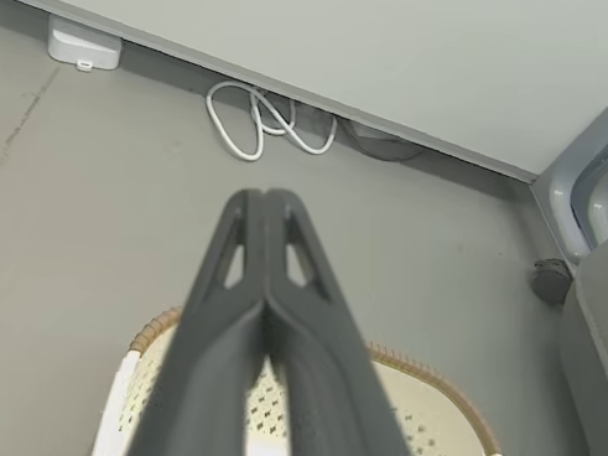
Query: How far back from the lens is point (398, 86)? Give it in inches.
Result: 32.3 inches
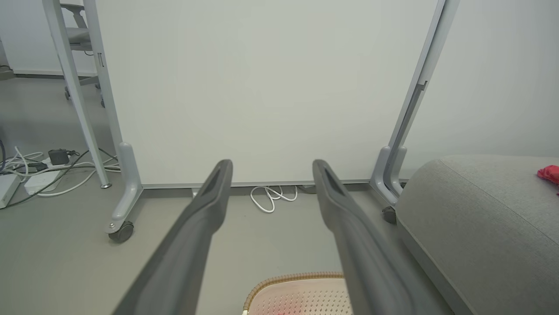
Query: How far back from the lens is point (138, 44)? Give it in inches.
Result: 21.9 inches
